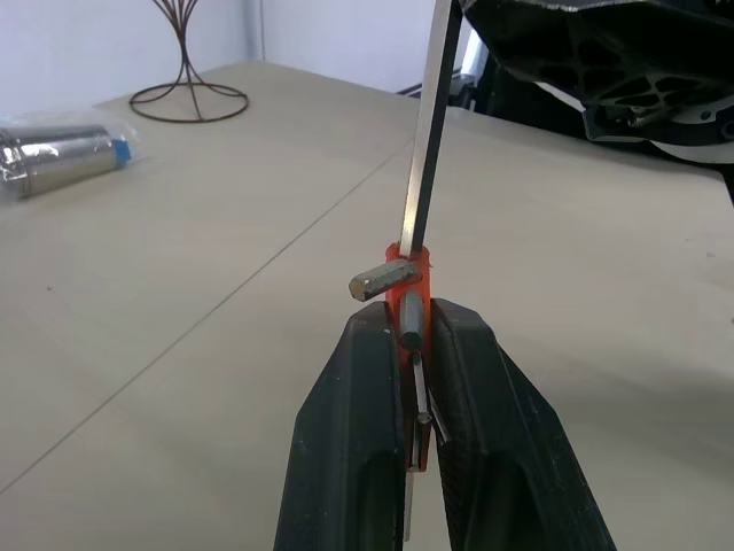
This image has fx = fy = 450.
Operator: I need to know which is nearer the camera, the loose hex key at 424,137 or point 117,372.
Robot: the loose hex key at 424,137
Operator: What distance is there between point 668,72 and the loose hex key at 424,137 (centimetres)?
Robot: 4.5 cm
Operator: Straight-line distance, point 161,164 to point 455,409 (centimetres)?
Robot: 50.5 cm
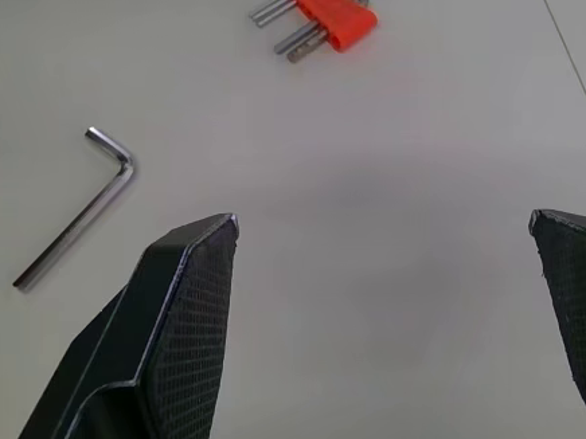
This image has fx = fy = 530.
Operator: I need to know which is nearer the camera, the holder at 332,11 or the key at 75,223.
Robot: the key
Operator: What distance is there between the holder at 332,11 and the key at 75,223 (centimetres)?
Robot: 16.5 cm
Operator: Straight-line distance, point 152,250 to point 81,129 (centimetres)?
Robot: 18.0 cm
